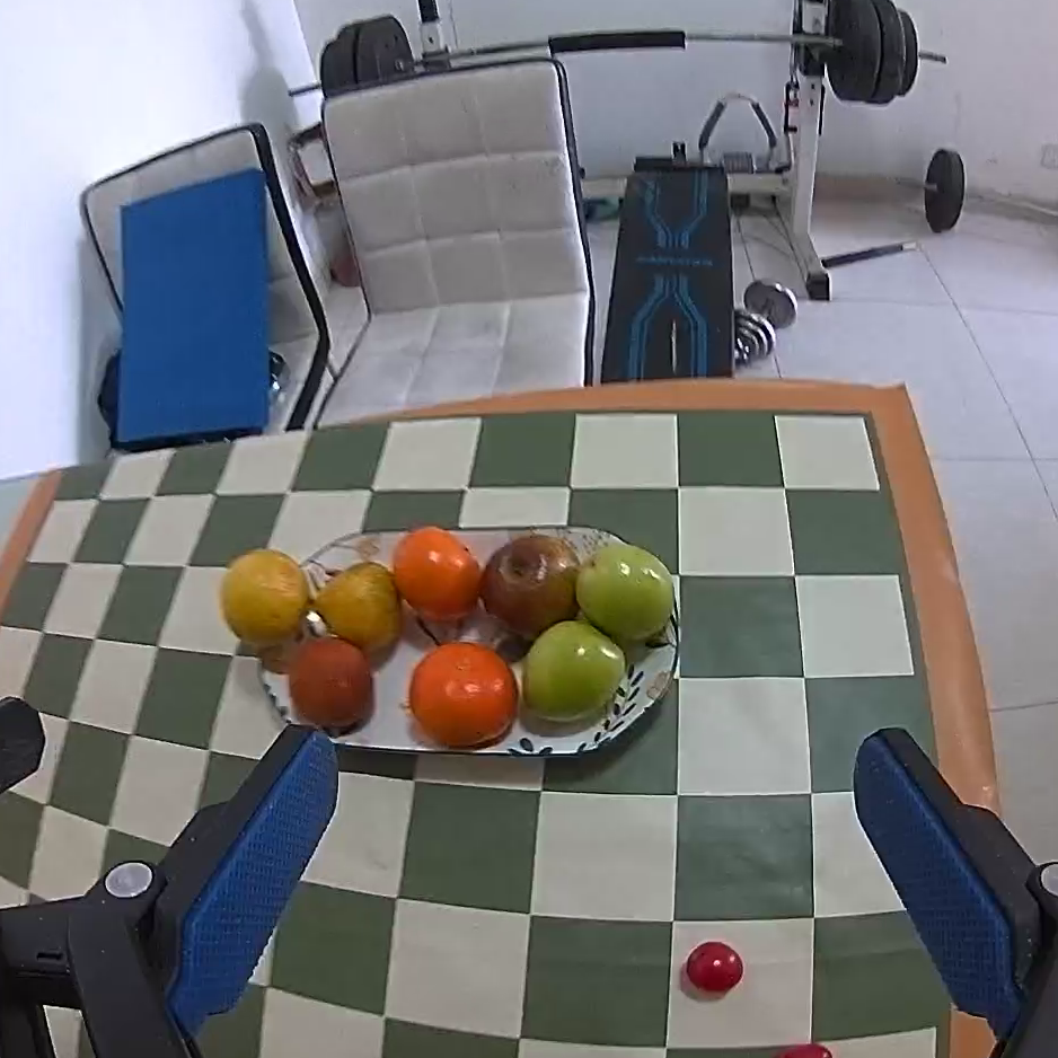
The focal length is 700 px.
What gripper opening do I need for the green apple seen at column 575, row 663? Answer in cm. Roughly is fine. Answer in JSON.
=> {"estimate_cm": 5}
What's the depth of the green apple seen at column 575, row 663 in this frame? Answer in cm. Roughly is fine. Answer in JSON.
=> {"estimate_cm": 38}
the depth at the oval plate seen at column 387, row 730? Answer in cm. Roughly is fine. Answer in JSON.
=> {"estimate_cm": 40}
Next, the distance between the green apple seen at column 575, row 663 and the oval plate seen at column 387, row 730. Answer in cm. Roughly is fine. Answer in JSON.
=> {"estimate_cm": 13}
